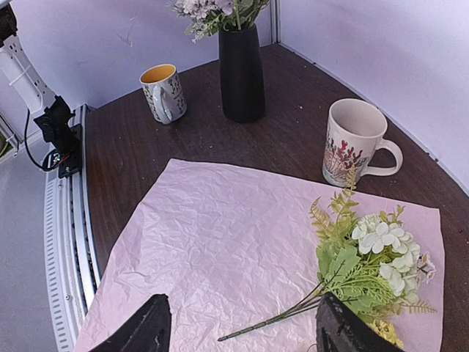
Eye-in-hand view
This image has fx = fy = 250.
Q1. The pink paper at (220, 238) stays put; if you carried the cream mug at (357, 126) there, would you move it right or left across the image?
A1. left

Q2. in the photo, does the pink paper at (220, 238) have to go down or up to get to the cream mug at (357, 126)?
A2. up

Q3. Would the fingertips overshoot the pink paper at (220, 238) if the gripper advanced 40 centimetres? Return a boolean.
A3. true

